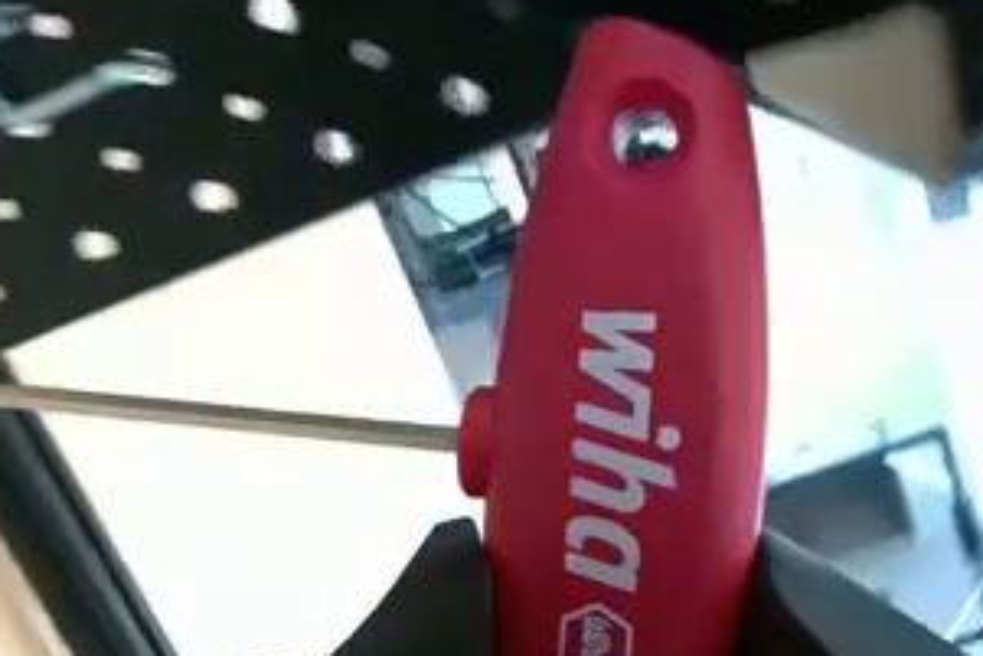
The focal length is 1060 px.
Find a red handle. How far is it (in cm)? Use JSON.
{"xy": [615, 435], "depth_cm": 9.1}
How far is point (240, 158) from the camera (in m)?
0.191
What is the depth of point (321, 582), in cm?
55.4
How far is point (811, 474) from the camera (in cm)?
342.0
